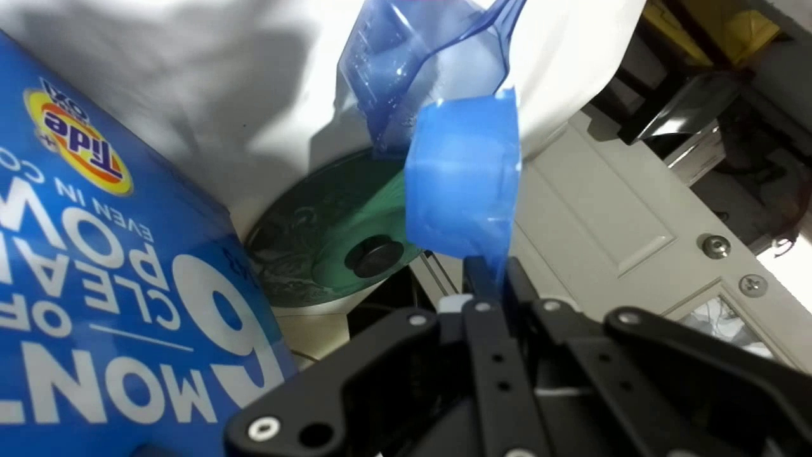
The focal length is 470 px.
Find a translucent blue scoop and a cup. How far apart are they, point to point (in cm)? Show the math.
Translucent blue scoop: pixel (463, 178), depth ~ 15.9 cm
Cup: pixel (432, 57), depth ~ 22.4 cm
Gap in the image plane ~ 6.6 cm
Depth gap = 22.4 - 15.9 = 6.5 cm
Straight-line distance = sqrt(gap in the image plane**2 + depth gap**2) = sqrt(6.6**2 + 6.5**2) = 9.3 cm
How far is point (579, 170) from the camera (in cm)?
148.8
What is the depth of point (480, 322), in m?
0.119
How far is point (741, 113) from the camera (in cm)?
262.3
